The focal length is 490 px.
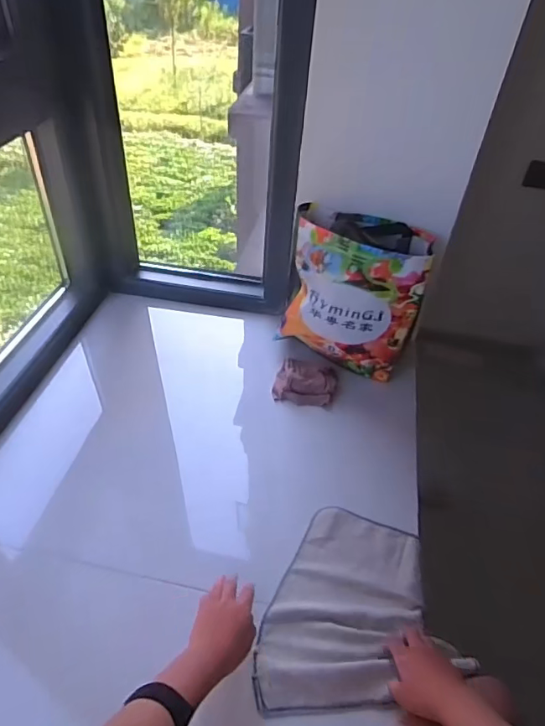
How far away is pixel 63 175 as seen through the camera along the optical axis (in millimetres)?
1077

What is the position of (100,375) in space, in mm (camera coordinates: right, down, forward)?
(-557, 42, 1589)

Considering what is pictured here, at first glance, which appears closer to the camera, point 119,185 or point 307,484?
point 307,484

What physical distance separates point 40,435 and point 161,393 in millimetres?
461

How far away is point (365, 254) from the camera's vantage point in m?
0.906

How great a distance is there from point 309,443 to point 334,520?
26.7 centimetres

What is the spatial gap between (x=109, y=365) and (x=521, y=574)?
168.5cm

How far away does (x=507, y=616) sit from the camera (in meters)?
1.962

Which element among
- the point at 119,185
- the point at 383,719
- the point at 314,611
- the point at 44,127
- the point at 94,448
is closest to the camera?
the point at 383,719

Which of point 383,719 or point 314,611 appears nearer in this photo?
point 383,719

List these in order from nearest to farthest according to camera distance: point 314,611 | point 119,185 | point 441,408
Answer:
point 314,611
point 119,185
point 441,408

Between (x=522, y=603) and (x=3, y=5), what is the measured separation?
2.328 m

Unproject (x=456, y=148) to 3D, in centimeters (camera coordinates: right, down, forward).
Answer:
(36.2, -42.1, 96.6)

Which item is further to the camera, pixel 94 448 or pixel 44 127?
pixel 94 448

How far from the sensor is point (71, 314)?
1.176 metres

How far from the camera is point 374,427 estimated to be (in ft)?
3.339

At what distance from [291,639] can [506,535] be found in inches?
58.50

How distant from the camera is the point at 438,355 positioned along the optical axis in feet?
6.608

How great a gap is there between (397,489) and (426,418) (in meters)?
1.275

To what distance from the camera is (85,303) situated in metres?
1.225

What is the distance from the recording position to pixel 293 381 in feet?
3.462

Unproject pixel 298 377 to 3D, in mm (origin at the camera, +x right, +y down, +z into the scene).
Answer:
(58, 32, 1072)

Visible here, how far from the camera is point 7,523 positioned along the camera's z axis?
131.3cm
